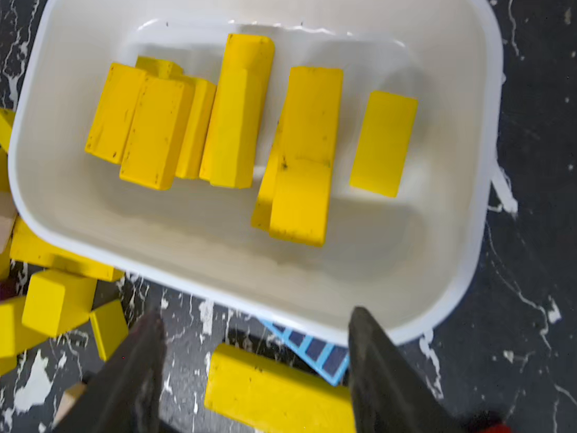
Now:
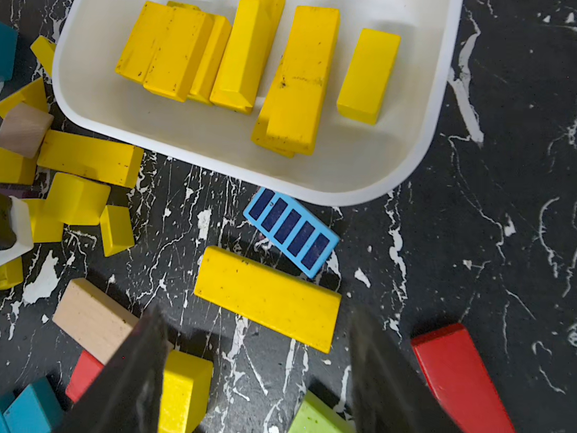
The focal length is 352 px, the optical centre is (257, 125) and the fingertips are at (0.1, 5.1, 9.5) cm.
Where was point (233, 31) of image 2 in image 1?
[218, 96]
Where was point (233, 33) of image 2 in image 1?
[219, 100]
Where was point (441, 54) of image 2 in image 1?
[482, 141]
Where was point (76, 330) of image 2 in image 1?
out of view
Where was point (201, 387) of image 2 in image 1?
out of view
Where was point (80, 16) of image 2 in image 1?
[35, 91]
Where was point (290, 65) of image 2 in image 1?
[290, 141]
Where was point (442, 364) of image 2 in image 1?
out of view
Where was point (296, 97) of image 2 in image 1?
[301, 181]
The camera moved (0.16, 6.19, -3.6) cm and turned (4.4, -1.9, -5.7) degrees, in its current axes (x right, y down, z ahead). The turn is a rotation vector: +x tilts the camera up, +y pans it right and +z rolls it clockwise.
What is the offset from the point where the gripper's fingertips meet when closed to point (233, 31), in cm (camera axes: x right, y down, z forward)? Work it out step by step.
In image 1: (218, 96)
Lens distortion: small
With the camera's turn undone = (218, 96) rotated by (-4.4, 1.9, 5.7) degrees = (232, 120)
Parallax in y = 120 - 31 = 89 px
Pixels from centre = 120 - 125 = -5 px
Depth = (focal length × move down - pixels from centre × move ahead) / parallax = (352 × 6.19 - (-5) × (-3.6)) / 89 = (2178.88 - 18) / 89 = 2160.88 / 89 = 24.3 cm
Right of the camera ≈ -1.7 cm
Down from the camera ≈ -6.1 cm
From the fingertips = (right, down, depth) - fingertips = (-1.7, -6.1, 24.3) - (0.1, 5.1, 9.5) = (-1.8, -11.2, 14.8) cm
Would closing now pinch that exact spot? no
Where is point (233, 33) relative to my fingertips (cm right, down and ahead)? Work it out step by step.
In image 1: (219, 100)
Lens distortion: small
With the camera's turn undone = (219, 100) rotated by (-4.4, 1.9, 5.7) degrees = (232, 124)
Parallax in y = 124 - 33 = 91 px
Pixels from centre = 124 - 125 = -1 px
Depth = (focal length × move down - pixels from centre × move ahead) / parallax = (352 × 6.19 - (-1) × (-3.6)) / 91 = (2178.88 - 3.6) / 91 = 2175.28 / 91 = 23.9 cm
Right of the camera ≈ -1.6 cm
Down from the camera ≈ -5.9 cm
From the fingertips = (right, down, depth) - fingertips = (-1.6, -5.9, 23.9) - (0.1, 5.1, 9.5) = (-1.7, -11.0, 14.4) cm
Would closing now pinch that exact spot? no
